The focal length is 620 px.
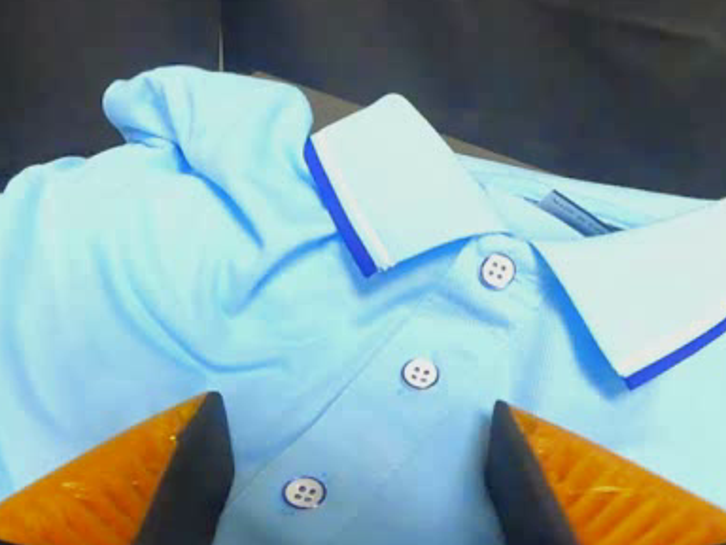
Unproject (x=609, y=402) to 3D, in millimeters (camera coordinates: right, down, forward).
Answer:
(71, 46, 168)

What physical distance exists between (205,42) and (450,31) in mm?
295

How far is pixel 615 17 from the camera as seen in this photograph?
1.961ft

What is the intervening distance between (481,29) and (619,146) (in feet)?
0.79

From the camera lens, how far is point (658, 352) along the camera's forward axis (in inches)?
6.83

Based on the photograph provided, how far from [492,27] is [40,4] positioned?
1.654 ft

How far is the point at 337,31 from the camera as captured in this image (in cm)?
68.2

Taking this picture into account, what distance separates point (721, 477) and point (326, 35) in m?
0.68

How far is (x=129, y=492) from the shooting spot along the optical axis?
0.10m

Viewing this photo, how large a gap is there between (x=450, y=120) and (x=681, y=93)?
0.951 ft

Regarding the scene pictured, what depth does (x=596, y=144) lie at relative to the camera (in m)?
0.72

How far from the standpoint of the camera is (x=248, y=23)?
689 mm

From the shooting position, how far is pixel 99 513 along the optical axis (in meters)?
0.10

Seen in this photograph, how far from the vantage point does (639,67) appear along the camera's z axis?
2.060ft

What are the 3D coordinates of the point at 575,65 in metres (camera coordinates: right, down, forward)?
(0.250, -0.270, 0.653)

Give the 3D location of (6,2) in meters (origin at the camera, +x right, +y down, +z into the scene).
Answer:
(-0.362, -0.292, 0.488)

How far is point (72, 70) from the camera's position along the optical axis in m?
0.58
